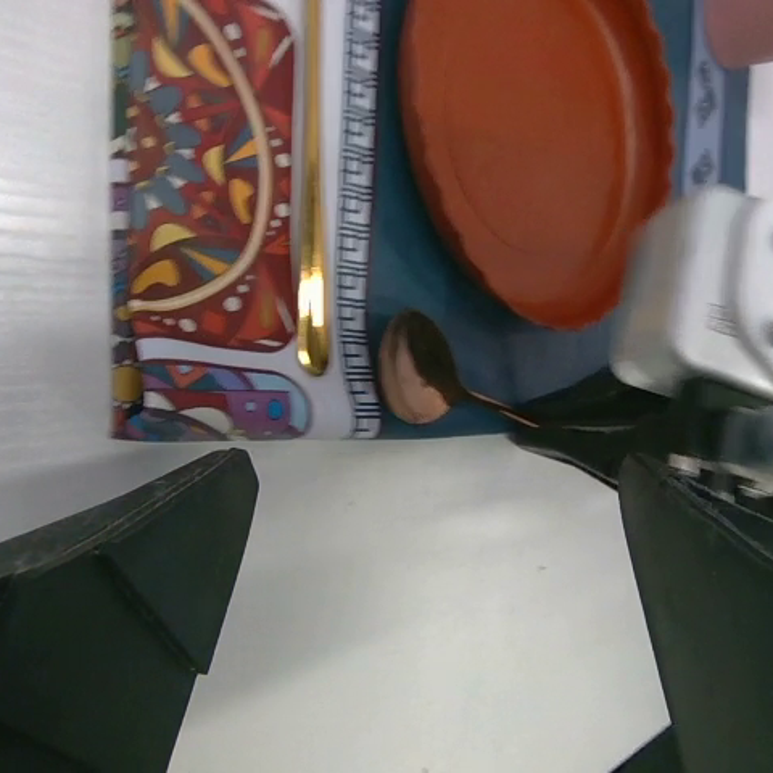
distance, fingertips to the orange plate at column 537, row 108 (inches) = 7.9
the gold utensil at column 314, row 326 horizontal side vs hand = left
lateral move to align with the copper spoon at column 419, row 377 (inches; positive means right) = -0.3
